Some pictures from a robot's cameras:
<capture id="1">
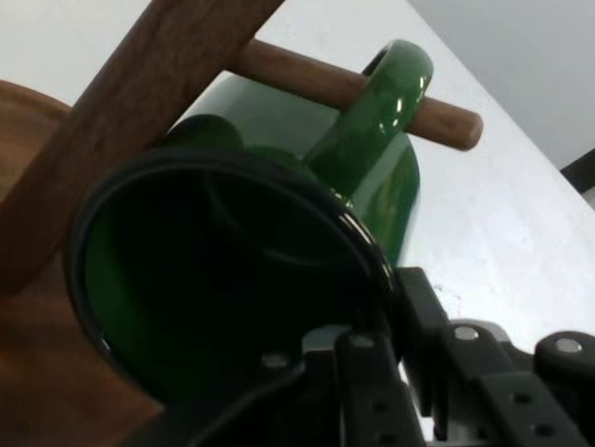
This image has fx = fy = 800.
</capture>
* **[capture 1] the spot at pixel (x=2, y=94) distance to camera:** 0.32 m
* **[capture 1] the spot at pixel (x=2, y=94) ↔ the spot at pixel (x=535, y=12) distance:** 0.81 m
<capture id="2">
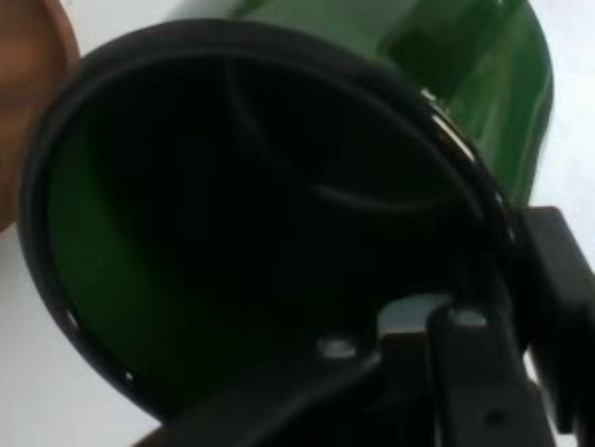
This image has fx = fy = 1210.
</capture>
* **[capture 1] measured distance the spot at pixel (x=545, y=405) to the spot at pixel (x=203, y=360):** 0.13 m
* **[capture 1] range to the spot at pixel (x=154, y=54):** 0.20 m
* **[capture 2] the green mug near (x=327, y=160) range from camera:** 0.26 m
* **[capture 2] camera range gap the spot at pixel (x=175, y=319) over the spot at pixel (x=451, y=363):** 0.10 m
